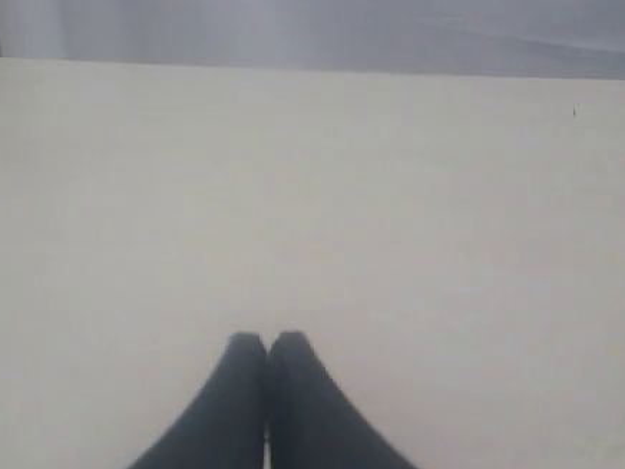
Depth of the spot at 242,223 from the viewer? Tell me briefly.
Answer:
Around 0.456 meters.
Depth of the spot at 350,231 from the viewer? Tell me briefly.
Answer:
Around 0.453 meters.
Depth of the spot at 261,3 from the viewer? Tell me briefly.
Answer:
Around 0.945 meters.
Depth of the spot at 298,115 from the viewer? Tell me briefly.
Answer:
Around 0.584 meters.
